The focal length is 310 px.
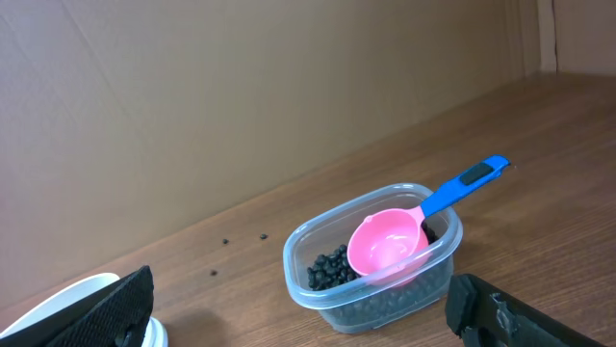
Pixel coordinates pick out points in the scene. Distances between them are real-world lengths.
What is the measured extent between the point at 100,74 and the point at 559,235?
0.67 metres

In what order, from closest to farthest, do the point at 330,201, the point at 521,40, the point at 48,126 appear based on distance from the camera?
the point at 330,201, the point at 48,126, the point at 521,40

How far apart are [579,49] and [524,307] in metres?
0.69

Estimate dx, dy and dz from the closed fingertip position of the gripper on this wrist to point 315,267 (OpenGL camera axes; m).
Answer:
(0.011, -0.065, -0.233)

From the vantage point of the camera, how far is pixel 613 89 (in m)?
0.47

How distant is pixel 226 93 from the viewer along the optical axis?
0.56 m

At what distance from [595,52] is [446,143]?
29.5 cm

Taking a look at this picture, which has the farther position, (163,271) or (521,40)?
(521,40)

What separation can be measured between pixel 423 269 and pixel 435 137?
1.219ft

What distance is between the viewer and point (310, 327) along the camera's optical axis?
0.31 metres

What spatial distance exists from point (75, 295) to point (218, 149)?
1.044ft

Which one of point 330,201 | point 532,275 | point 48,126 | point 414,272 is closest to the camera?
point 414,272

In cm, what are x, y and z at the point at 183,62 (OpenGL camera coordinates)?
(-20.9, 19.0, -53.5)

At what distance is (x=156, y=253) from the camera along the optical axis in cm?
59.5

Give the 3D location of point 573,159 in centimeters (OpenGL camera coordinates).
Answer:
(32.2, 1.6, -37.0)

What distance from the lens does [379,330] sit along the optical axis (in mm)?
279

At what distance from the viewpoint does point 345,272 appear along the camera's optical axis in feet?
1.01

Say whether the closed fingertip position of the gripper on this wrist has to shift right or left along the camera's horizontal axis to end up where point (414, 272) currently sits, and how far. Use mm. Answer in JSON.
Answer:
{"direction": "right", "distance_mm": 86}

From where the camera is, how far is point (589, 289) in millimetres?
239

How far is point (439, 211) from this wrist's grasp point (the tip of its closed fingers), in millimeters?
205

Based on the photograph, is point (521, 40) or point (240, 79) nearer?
point (240, 79)

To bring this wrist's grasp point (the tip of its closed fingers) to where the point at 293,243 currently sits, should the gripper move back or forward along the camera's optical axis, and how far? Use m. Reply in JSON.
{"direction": "forward", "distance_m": 0.226}

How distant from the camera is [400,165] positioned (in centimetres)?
51.9

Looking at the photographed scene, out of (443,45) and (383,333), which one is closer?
(383,333)

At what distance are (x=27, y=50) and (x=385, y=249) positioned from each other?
0.62 m

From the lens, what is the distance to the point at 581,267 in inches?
10.08

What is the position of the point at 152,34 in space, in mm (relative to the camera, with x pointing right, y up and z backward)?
(-252, 229, -513)
